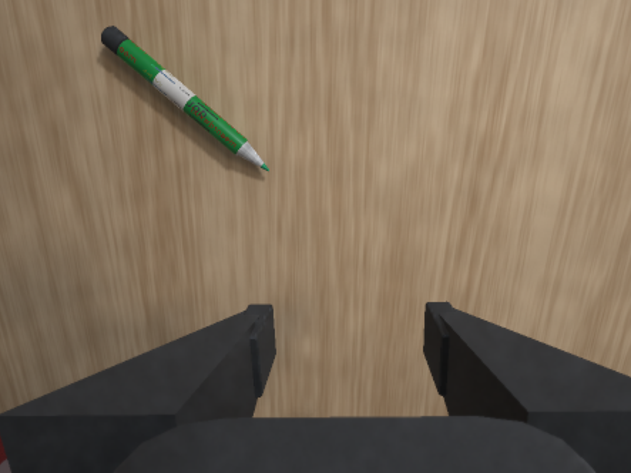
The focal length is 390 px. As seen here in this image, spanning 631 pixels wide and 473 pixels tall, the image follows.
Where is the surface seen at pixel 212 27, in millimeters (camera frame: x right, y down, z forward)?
(-47, -98, 192)

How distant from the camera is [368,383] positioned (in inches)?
9.37

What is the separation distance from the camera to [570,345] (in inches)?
8.51

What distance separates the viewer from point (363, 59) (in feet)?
0.617

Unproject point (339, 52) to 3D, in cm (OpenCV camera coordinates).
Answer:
(1.3, -8.7, 18.9)

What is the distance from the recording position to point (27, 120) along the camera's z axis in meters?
0.215

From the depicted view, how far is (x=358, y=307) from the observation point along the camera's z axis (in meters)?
0.224

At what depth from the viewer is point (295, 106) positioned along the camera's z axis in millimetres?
198

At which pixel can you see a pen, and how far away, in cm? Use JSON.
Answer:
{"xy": [178, 94], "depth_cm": 19.3}

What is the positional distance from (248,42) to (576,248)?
19.8cm

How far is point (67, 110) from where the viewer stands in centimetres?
21.1

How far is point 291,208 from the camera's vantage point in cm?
21.2

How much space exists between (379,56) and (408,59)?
1.4cm
